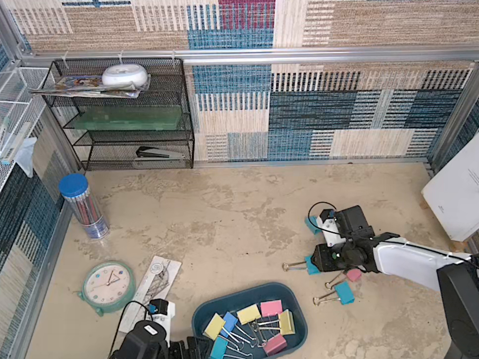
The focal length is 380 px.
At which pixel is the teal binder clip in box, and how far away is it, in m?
(220, 345), 0.845 m
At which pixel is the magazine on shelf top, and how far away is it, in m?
(129, 83), 0.808 m
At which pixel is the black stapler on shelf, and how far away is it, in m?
(143, 151), 1.128 m
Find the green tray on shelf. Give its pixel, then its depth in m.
(129, 119), 0.985 m
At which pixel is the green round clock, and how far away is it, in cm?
(109, 286), 93.6 cm
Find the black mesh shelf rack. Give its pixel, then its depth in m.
(133, 114), 1.086 m
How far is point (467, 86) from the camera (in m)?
1.05
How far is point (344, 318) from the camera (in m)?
0.91
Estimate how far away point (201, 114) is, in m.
1.12
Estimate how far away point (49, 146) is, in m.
1.12
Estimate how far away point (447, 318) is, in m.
0.53
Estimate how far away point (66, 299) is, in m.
0.95
